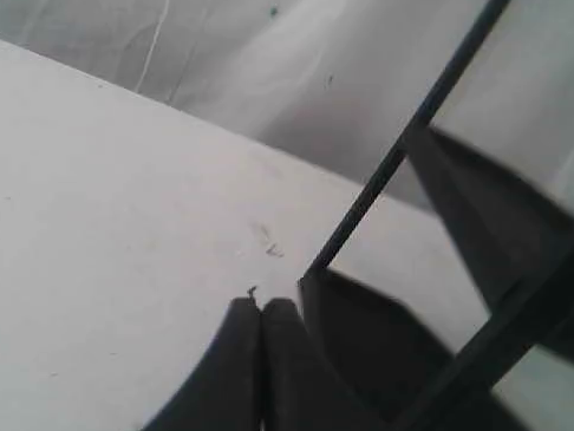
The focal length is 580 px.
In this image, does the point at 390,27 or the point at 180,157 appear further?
the point at 390,27

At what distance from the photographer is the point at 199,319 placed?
0.421 meters

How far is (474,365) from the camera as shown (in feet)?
1.029

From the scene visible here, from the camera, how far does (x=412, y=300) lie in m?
0.631

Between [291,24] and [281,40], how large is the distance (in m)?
0.025

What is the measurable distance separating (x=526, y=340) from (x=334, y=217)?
1.368 ft

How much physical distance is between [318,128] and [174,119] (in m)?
0.229

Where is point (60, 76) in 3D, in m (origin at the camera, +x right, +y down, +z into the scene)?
(-0.265, -0.163, 0.663)

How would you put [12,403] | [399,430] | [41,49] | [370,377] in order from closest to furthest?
[12,403]
[399,430]
[370,377]
[41,49]

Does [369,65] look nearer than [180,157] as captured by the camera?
No

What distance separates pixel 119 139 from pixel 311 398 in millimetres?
556

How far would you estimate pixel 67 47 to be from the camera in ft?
2.454

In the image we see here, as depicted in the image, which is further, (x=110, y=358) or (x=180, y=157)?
(x=180, y=157)

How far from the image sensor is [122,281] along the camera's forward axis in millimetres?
411

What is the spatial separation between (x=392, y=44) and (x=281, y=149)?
21.5 centimetres

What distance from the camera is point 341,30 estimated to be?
2.554ft

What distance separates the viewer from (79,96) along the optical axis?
641 mm

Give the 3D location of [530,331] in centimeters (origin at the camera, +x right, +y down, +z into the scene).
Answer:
(12.1, 5.7, 30.4)

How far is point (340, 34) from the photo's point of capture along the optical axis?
2.564ft

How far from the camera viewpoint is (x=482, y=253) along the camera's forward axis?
1.074ft

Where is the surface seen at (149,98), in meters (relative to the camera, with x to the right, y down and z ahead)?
(-0.195, -0.166, 0.808)

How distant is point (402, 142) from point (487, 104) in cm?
49.4

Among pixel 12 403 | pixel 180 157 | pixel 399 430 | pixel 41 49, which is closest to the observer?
pixel 12 403
